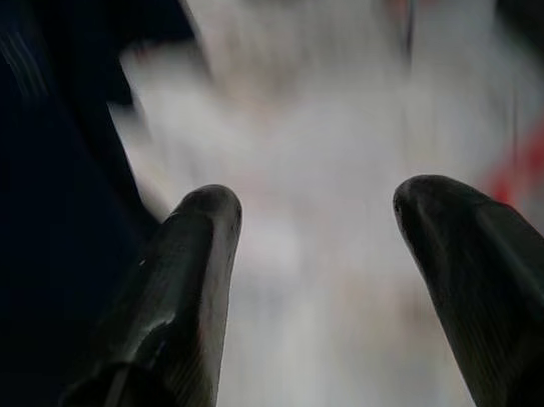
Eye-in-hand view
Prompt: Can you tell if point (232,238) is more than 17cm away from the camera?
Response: no

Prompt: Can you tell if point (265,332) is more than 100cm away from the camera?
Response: no

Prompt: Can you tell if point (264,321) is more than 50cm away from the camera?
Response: yes

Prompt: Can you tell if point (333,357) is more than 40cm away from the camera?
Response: yes

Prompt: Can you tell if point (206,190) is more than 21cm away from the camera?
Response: no

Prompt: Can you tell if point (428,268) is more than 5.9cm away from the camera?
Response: yes

